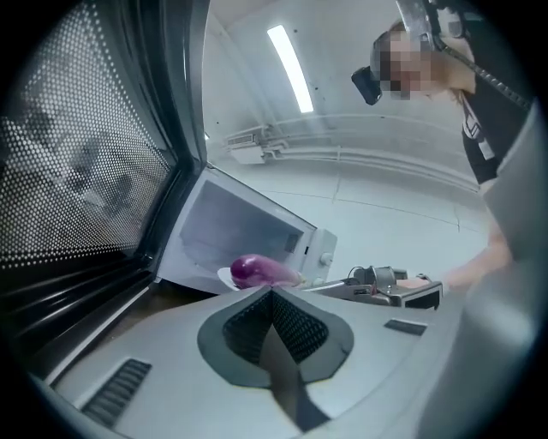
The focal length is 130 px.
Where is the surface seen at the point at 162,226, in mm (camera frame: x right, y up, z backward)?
(-168, -11, -159)

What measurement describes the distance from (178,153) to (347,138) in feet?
9.612

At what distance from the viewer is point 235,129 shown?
286.2 cm

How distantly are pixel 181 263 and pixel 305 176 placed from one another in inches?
106.55

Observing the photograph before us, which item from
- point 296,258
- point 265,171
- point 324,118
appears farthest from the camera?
point 265,171

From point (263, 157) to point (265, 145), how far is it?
288 millimetres

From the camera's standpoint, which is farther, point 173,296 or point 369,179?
point 369,179

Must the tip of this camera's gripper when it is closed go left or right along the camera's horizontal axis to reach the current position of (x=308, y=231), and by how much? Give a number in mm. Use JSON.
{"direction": "right", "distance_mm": 91}

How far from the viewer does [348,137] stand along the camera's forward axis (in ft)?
6.773

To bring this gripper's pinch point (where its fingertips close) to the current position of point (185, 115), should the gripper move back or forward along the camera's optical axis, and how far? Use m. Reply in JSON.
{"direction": "back", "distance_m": 0.023}

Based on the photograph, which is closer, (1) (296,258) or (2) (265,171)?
(1) (296,258)

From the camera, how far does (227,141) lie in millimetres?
2862

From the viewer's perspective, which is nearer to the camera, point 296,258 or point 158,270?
point 158,270

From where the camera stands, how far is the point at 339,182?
2.241 m

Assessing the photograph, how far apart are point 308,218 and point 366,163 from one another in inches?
53.78

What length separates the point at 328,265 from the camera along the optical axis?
13.37 inches

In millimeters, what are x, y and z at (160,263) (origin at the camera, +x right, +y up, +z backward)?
(-201, -78, -178)

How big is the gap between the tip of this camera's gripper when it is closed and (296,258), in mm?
243

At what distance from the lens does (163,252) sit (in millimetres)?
175

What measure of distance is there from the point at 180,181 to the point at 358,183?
262.5cm

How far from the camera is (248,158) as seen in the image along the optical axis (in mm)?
3028

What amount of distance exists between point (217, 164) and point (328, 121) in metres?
3.735

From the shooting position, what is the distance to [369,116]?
1272 mm

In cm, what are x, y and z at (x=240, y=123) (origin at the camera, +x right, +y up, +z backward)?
(-82.0, 233.9, -265.4)

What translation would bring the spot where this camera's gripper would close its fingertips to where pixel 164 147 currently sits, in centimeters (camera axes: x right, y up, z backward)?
(-11.9, 12.6, 1.2)

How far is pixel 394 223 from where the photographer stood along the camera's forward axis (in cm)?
160.1

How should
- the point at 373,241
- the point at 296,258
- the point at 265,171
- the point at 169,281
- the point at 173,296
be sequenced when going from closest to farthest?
the point at 173,296, the point at 169,281, the point at 296,258, the point at 373,241, the point at 265,171
